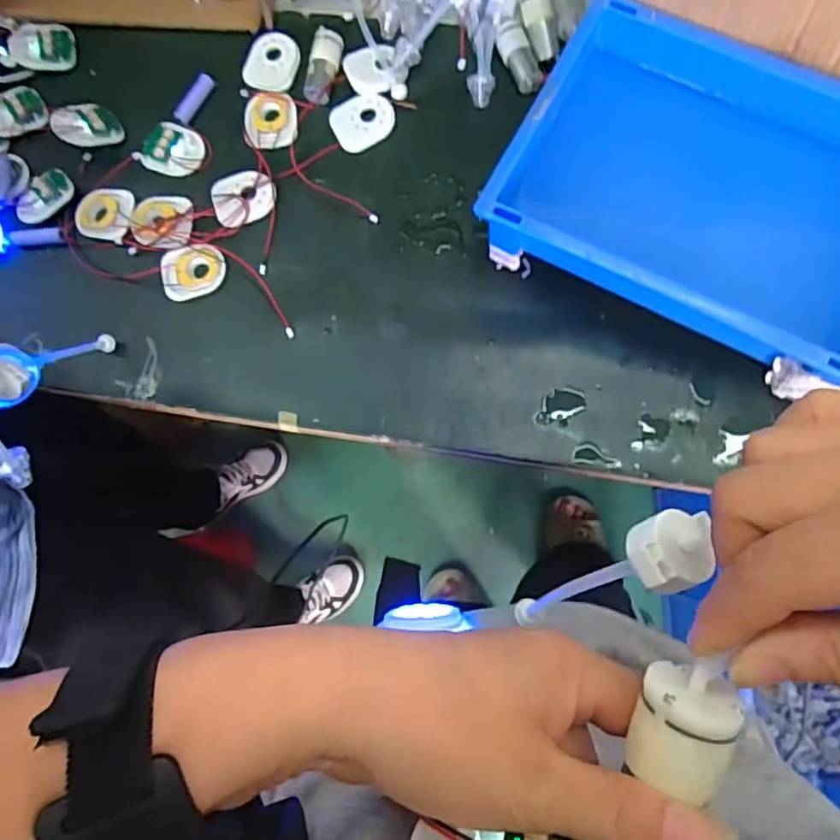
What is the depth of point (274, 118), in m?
0.583
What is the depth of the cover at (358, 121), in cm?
58.2
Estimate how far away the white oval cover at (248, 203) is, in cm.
57.4
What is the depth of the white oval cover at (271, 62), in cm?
59.7
